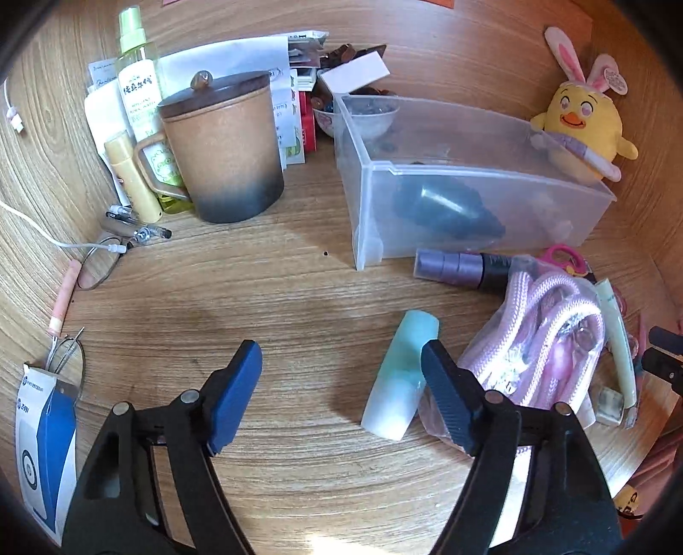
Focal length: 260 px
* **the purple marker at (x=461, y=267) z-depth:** 153 millimetres
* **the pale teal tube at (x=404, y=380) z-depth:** 114 millimetres
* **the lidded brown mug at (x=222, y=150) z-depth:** 153 millimetres
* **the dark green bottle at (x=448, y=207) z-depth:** 144 millimetres
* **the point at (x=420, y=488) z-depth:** 93 millimetres
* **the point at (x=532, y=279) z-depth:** 125 millimetres
